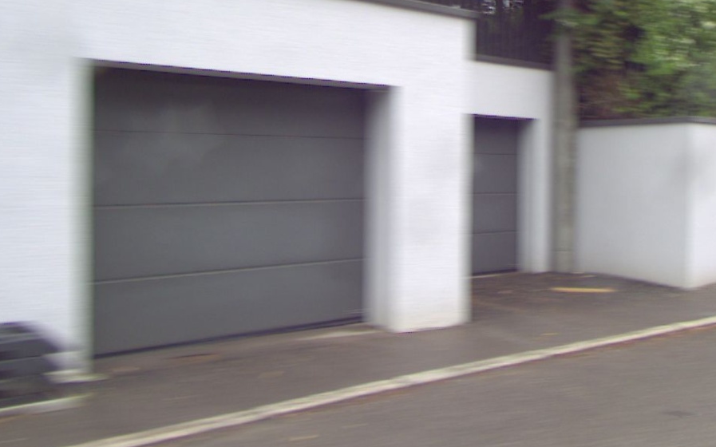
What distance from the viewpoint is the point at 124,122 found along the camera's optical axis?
5964 mm

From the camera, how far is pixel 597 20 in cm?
1028

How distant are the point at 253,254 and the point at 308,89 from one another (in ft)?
4.63

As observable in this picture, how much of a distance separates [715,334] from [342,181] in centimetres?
369

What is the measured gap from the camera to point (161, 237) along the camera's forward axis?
6.17 meters

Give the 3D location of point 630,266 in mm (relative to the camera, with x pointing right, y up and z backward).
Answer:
(3635, -556, -10160)

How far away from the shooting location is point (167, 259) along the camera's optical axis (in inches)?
246

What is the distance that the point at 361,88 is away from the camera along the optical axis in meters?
7.08

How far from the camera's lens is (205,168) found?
6.36 metres

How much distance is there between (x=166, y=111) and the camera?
6.12 m

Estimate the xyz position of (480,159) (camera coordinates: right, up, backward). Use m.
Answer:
(1.68, 0.84, -10.64)

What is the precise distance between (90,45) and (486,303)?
4.46 m

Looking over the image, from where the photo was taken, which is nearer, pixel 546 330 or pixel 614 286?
pixel 546 330

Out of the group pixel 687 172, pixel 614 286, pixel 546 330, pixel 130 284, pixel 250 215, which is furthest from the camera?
pixel 614 286

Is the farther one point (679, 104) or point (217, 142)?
point (679, 104)

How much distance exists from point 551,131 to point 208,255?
19.4 ft

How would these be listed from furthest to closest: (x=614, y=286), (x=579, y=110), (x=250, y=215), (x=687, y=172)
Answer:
(x=579, y=110) → (x=614, y=286) → (x=687, y=172) → (x=250, y=215)

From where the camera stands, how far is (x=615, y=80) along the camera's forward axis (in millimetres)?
10367

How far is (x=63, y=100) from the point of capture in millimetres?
5348

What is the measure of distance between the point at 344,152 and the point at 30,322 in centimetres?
286

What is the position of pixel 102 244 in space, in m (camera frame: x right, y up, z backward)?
(-1.84, -0.14, -6.01)

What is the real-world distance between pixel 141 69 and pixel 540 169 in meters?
6.46
